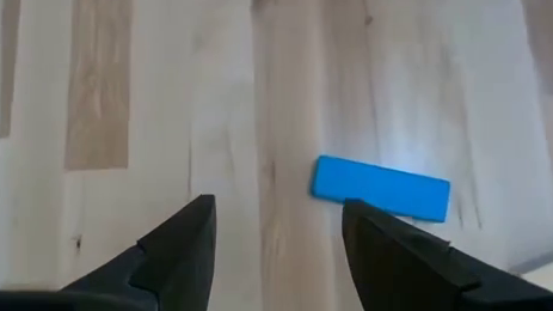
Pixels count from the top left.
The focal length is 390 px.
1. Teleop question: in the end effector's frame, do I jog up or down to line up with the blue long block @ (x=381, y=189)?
Down
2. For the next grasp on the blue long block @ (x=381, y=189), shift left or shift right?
Right
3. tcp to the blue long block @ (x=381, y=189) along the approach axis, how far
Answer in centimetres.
Around 10.4 centimetres
